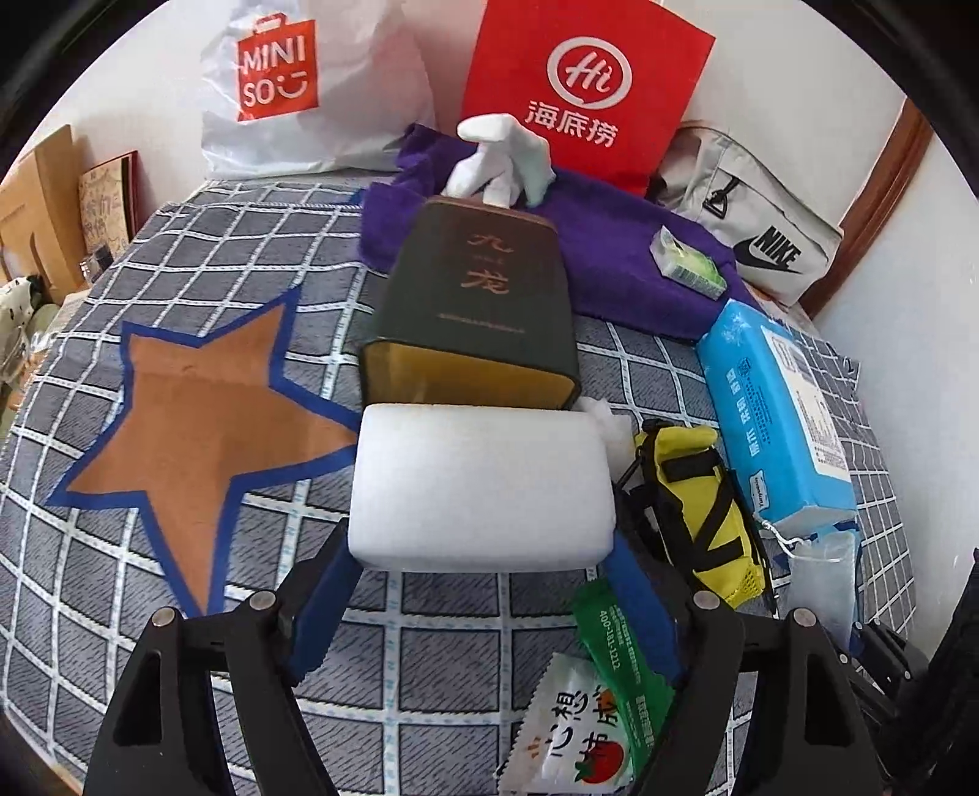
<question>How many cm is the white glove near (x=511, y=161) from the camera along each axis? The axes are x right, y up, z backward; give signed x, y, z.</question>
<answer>2.4, 22.9, -26.9</answer>
